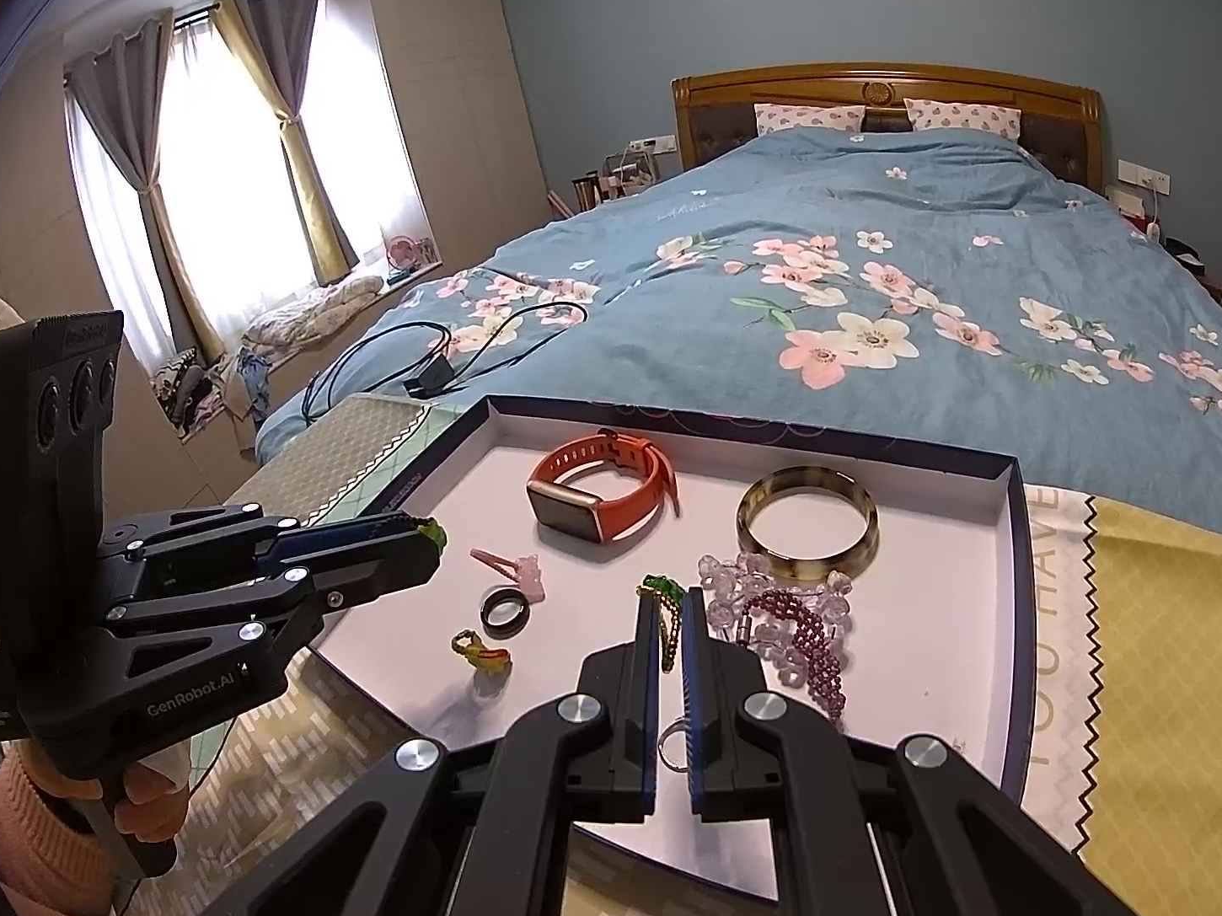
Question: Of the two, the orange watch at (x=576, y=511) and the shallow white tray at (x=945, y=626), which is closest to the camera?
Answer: That's the shallow white tray.

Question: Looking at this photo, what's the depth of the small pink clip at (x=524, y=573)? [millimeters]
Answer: Roughly 215 millimeters.

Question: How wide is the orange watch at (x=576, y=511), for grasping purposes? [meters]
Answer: Somewhere near 0.068 meters.

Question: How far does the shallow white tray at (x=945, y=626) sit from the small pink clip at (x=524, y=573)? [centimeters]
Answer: Approximately 17.3 centimeters.

